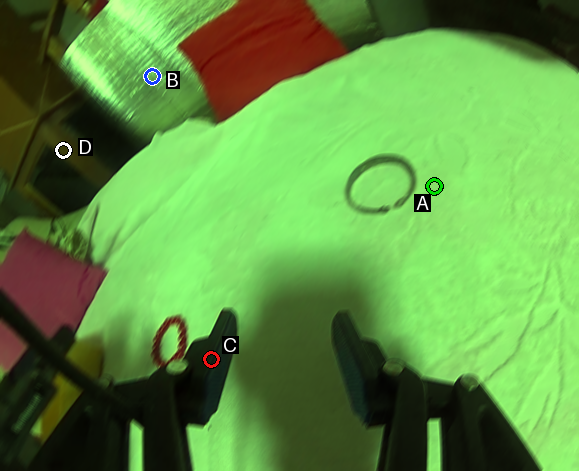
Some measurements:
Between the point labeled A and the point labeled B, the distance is 0.95 meters.
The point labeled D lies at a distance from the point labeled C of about 0.99 meters.
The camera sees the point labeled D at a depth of 0.63 meters.
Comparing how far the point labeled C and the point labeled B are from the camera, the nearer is the point labeled C.
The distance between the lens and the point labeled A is 0.19 meters.
